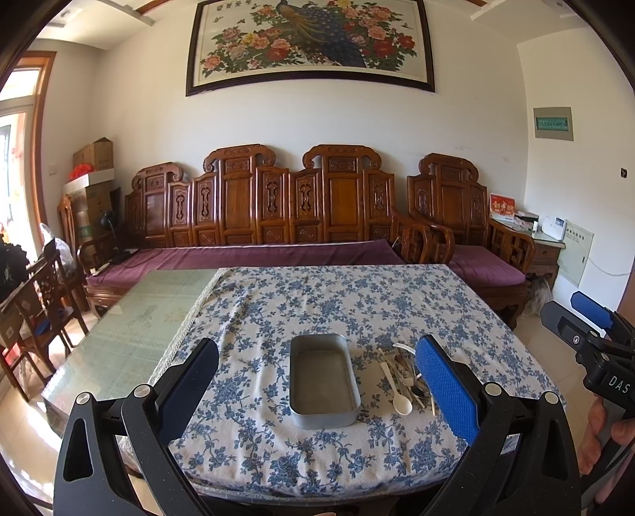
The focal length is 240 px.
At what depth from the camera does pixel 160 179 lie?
1.482 metres

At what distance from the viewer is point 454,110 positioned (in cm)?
132.1

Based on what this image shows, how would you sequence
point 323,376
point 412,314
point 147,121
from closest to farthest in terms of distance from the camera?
point 323,376, point 412,314, point 147,121

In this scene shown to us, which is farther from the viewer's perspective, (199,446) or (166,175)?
(166,175)

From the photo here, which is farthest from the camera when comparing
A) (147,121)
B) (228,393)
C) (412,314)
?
(147,121)

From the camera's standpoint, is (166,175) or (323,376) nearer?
(323,376)

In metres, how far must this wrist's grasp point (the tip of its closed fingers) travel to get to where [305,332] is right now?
0.506

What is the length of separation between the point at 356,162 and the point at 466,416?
1623mm

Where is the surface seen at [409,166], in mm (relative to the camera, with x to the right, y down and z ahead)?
(647, -729, 1516)

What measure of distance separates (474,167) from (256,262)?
5.585 feet

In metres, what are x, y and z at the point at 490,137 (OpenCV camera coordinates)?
(1.390, -1.060, 1.374)

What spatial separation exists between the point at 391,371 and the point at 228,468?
0.383 meters

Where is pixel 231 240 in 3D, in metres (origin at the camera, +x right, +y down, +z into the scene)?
(-0.580, -0.200, 1.587)

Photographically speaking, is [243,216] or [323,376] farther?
[243,216]

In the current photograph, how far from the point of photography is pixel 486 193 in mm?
1496

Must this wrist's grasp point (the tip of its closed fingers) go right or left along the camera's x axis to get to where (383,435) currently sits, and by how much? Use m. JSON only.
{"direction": "right", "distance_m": 0.118}

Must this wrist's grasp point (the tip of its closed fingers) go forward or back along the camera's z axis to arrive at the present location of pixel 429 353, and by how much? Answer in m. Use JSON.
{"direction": "back", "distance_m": 0.031}

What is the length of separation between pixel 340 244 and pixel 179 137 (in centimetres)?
143.6

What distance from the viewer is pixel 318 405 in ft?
1.358

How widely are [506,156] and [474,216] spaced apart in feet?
2.231

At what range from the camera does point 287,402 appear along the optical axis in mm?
420

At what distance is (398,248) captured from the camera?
1.420 m

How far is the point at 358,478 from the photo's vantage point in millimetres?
273

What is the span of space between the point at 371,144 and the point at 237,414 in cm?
164.3

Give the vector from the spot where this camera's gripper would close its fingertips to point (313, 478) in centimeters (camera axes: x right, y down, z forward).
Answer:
(-0.5, 28.9, 14.5)

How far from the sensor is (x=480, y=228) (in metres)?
1.543

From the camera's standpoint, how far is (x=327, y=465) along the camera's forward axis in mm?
298
